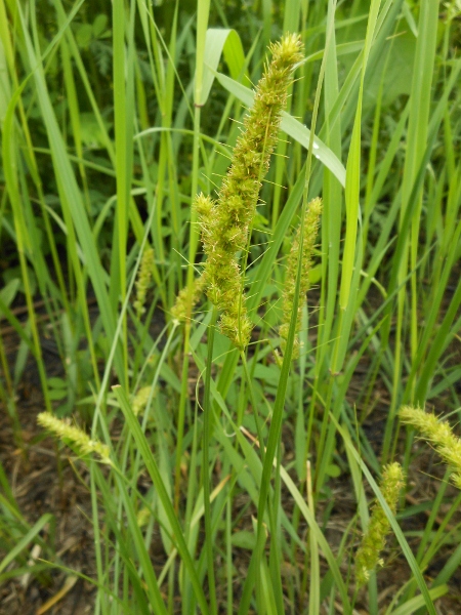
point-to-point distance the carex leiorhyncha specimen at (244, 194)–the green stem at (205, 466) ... 68 mm
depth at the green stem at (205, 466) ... 182 mm
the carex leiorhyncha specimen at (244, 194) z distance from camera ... 148 mm
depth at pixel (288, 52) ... 138 mm
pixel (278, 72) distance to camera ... 140 mm
